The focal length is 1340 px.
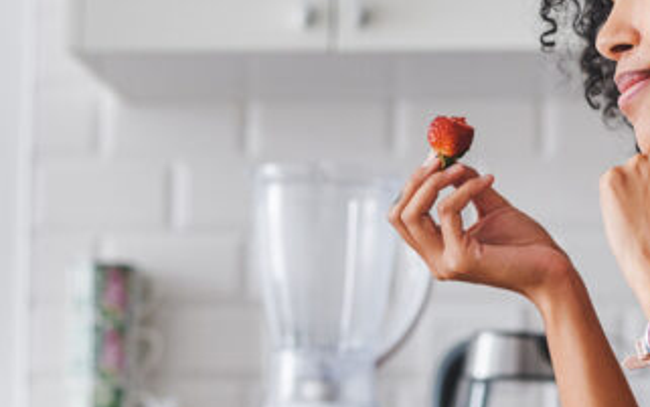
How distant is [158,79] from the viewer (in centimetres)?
241

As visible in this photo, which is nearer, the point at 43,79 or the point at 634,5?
the point at 634,5

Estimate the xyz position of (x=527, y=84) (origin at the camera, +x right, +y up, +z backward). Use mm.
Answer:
(366, 216, -2405)

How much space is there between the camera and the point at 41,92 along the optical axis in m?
2.57

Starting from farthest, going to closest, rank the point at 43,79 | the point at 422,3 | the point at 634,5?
the point at 43,79 > the point at 422,3 > the point at 634,5

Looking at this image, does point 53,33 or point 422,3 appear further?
point 53,33

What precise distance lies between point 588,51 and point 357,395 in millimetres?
506

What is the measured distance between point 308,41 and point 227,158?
414mm

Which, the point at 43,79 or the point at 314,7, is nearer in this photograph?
the point at 314,7

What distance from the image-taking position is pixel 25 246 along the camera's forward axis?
2.54m

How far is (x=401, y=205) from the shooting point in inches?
50.4

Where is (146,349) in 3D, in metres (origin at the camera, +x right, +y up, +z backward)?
(-0.33, -0.27, -2.48)

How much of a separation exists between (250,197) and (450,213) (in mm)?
1288

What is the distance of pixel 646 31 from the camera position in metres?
1.20

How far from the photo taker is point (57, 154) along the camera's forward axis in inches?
100

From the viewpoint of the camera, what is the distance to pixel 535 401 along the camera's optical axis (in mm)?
2409

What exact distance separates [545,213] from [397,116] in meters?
0.33

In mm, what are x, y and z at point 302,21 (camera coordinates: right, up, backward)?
(-35, 295, -2185)

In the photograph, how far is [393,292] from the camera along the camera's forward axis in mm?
2013

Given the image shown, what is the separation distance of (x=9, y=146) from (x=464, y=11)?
3.07ft

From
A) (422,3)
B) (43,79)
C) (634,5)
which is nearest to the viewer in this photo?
(634,5)

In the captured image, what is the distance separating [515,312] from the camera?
2.46 meters

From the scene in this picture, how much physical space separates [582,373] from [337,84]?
1.30 m
